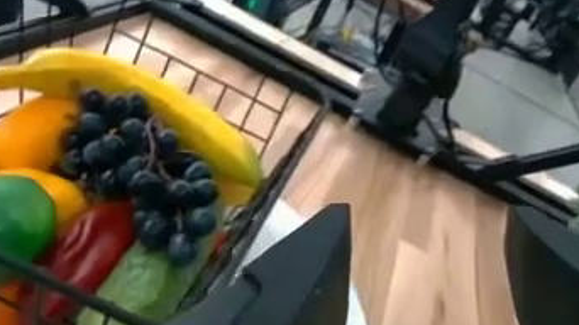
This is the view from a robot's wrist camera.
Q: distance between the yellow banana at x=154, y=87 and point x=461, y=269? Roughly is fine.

34 cm

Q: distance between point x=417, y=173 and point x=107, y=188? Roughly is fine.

42 cm

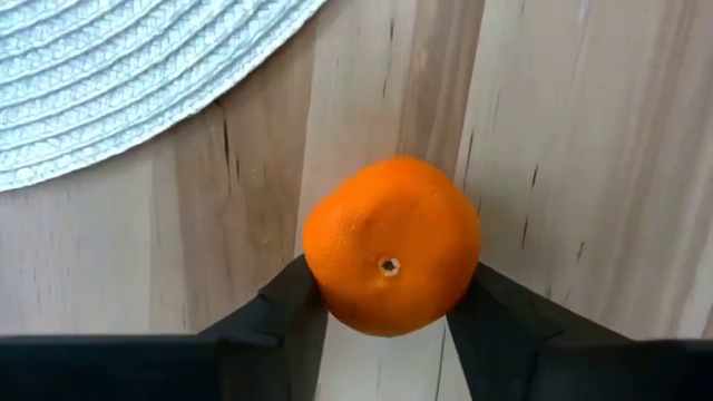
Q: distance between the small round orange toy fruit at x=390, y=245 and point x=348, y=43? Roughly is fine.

6 cm

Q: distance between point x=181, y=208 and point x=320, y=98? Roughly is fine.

5 cm

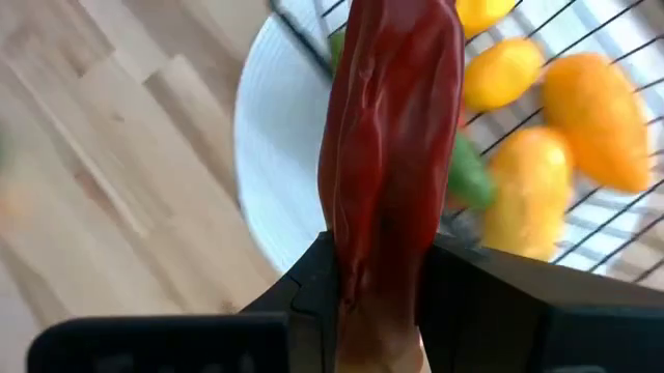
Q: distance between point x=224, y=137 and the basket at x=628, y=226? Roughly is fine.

37 cm

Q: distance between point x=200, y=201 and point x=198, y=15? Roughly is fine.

18 cm

